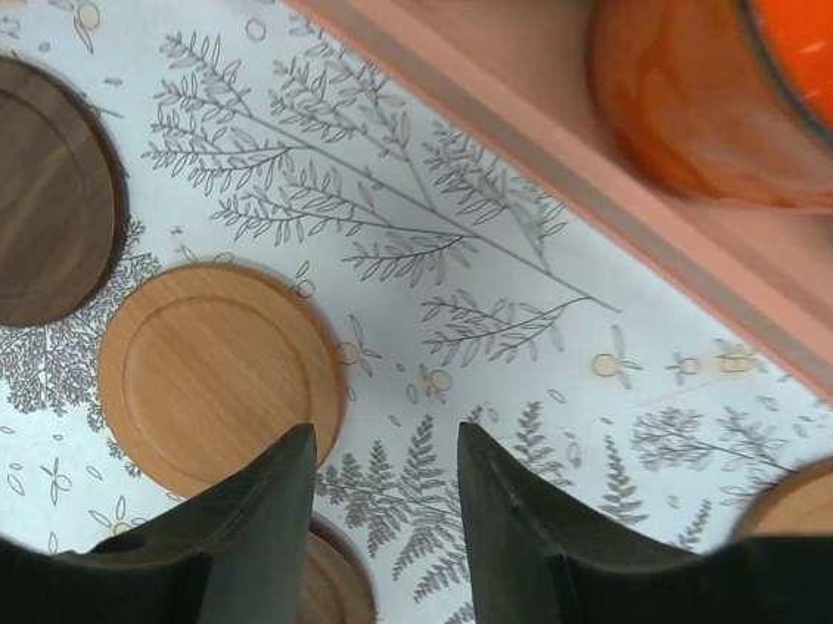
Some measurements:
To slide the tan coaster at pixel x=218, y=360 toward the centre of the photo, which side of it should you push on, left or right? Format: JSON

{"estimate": "left"}

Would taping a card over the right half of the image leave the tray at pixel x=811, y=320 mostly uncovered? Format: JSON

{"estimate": "no"}

